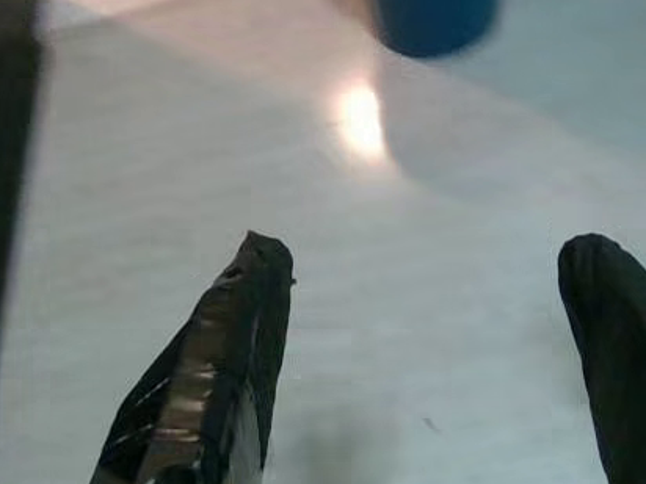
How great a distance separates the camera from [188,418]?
67 mm

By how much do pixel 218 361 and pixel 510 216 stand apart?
0.81 meters

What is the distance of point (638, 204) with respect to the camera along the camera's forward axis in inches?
31.49

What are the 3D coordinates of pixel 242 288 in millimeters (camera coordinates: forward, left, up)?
(84, 10, -6)

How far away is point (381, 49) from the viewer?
1.02 meters

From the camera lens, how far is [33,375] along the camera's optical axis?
89.7cm

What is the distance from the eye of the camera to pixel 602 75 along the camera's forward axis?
90.9cm

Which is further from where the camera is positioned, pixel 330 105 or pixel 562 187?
pixel 330 105

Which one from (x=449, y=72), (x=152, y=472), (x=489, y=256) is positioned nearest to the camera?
(x=152, y=472)

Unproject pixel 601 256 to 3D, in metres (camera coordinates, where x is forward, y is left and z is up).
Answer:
(0.093, -0.041, -0.002)

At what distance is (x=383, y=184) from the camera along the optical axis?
0.90 m

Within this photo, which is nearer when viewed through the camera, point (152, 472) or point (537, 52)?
point (152, 472)

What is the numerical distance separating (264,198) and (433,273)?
0.28 metres

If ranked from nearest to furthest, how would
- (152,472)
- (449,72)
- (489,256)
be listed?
(152,472), (489,256), (449,72)

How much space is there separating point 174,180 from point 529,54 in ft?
1.90

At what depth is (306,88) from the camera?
1019 mm

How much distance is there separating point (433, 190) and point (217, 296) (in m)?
0.81

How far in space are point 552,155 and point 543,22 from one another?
258 millimetres

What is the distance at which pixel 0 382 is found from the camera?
900mm

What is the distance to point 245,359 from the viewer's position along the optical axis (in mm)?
74

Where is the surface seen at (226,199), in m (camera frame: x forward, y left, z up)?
(0.951, 0.141, 0.063)
